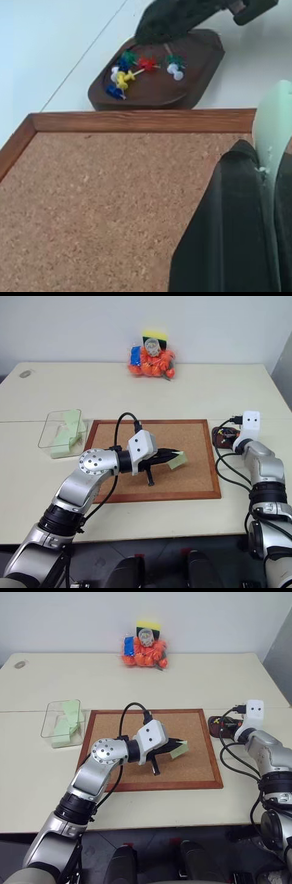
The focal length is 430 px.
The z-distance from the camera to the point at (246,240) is six centimetres.
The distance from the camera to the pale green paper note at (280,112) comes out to nine centimetres.
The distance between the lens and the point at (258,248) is six centimetres.
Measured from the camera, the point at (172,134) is twenty-six centimetres away.
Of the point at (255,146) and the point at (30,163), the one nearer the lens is the point at (255,146).
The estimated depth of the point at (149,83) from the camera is thirty-two centimetres.
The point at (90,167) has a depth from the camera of twenty-seven centimetres.
